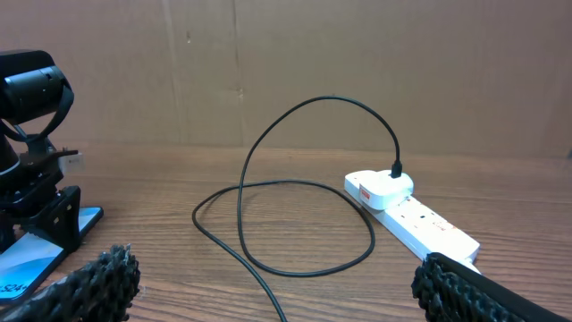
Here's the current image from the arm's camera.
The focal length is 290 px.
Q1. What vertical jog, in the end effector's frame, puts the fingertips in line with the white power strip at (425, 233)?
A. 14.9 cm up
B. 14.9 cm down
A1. B

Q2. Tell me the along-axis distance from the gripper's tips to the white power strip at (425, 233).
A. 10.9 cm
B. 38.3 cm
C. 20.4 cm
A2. C

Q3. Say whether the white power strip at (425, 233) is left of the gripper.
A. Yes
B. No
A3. B

